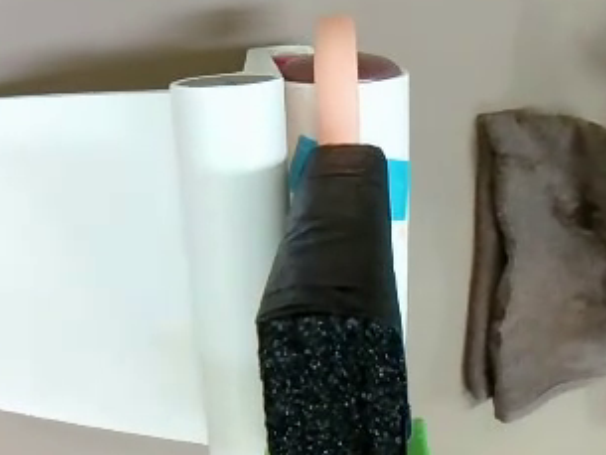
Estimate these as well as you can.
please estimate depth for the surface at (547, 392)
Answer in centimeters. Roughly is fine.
38
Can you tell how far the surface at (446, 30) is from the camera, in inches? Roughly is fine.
12
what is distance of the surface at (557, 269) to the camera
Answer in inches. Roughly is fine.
14
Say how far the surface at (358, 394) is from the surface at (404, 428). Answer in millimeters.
10
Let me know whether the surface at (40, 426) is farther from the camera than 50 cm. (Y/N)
N.
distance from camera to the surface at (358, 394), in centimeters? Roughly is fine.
10
